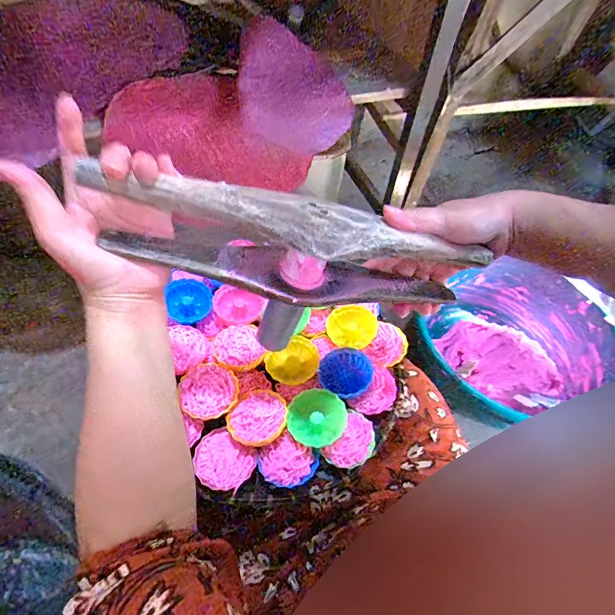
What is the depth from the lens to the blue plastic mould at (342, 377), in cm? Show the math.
Opposite edges: (317, 373), (373, 373)
Physical size parallel to the image plane ≈ 6.3 cm
Apparent size = 373 - 317 = 56 px
Focal length ≈ 380 px
Distance from the camera = focal length * physical size / apparent size = 380 * 6.3 / 56 = 42.8 cm
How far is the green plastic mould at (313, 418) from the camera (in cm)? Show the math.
Opposite edges: (286, 419), (347, 419)
Physical size parallel to the image plane ≈ 6.4 cm
Apparent size = 347 - 286 = 61 px
Distance from the camera = focal length * physical size / apparent size = 380 * 6.4 / 61 = 39.9 cm
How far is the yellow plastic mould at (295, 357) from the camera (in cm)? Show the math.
Opposite edges: (271, 377), (317, 348)
Physical size parallel to the image plane ≈ 6.3 cm
Apparent size = sqrt((317 - 271)^2 + (377 - 348)^2) = 54 px
Distance from the camera = focal length * physical size / apparent size = 380 * 6.3 / 54 = 44.3 cm
